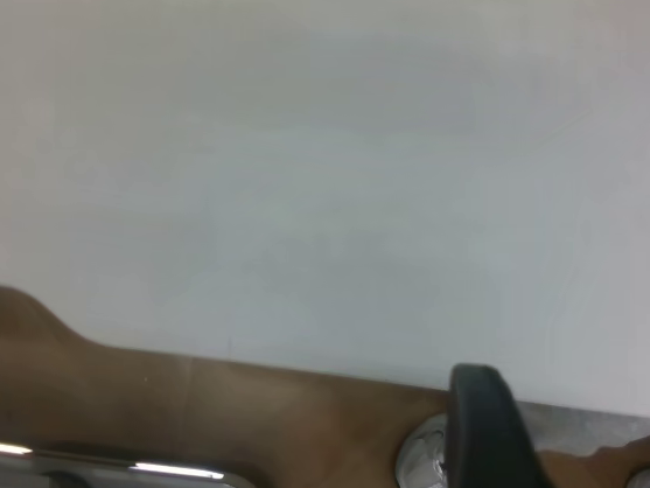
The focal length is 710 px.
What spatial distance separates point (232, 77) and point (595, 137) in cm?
20.9

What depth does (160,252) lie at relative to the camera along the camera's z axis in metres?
0.384

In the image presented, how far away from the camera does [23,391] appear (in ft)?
1.218

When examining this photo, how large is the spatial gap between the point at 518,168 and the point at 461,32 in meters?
0.087

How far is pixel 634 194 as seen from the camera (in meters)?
0.407

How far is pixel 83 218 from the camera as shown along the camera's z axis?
38.5 cm

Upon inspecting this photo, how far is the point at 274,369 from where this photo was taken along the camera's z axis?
1.269ft

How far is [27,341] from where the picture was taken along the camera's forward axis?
14.71 inches

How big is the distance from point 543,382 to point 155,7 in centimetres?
30.0

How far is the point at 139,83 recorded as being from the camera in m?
0.399

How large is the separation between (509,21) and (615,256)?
14.8 centimetres

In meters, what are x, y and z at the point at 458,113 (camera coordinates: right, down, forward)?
(0.076, -0.074, 0.408)

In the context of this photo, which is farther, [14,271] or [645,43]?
[645,43]

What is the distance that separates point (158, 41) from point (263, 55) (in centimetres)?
6.0

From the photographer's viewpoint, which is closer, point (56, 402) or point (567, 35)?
point (56, 402)

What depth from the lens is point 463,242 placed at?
0.396 meters

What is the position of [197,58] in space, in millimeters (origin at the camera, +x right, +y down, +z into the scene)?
(-72, -106, 404)

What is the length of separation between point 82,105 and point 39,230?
0.242 feet

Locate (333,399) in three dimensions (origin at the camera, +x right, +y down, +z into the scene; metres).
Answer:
(0.004, 0.086, 0.392)

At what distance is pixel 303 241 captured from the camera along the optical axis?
0.390m
